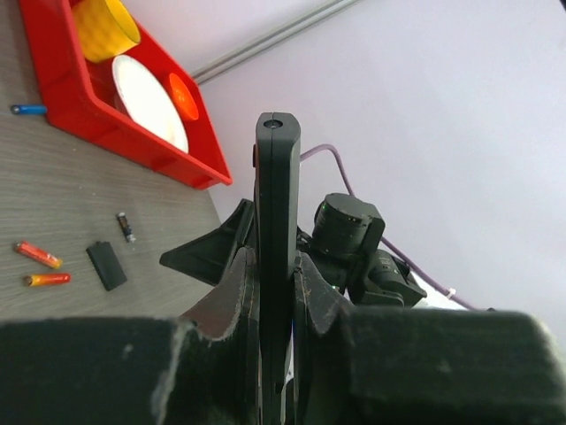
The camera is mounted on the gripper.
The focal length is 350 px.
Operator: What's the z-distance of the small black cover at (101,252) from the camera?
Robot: Roughly 415 millimetres.
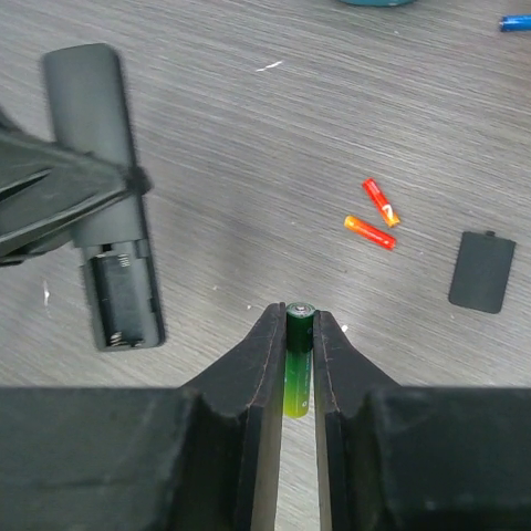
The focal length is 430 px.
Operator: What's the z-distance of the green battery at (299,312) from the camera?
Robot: Roughly 135 millimetres.
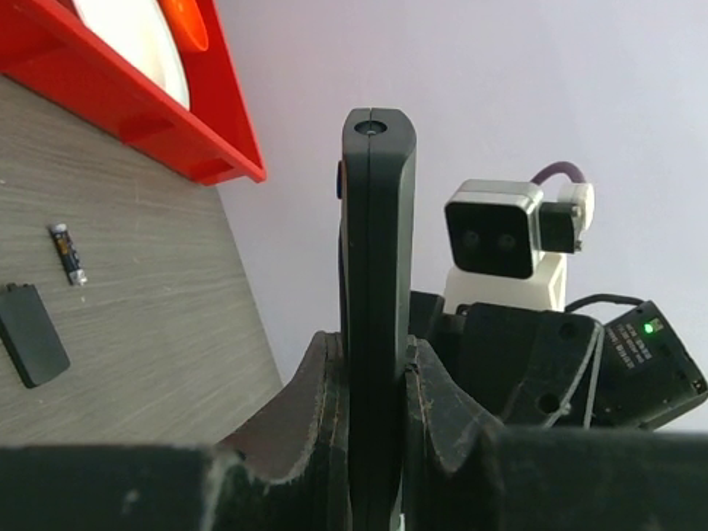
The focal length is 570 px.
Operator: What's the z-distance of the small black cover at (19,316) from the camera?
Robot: Roughly 323 millimetres.
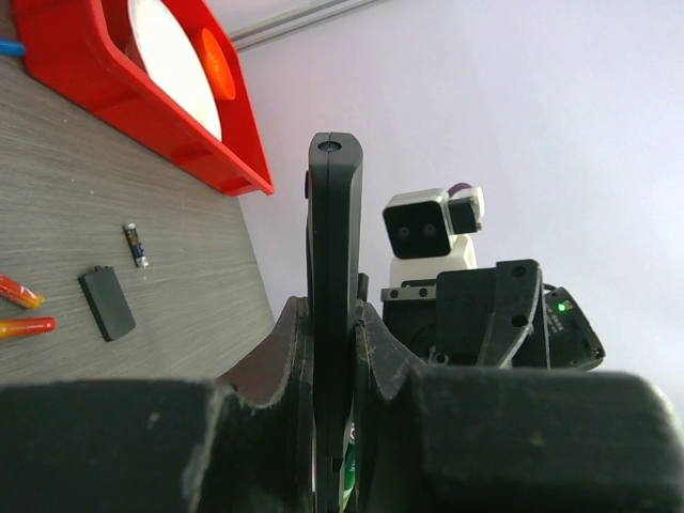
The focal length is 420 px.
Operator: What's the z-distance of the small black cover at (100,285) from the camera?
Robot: Roughly 330 millimetres.
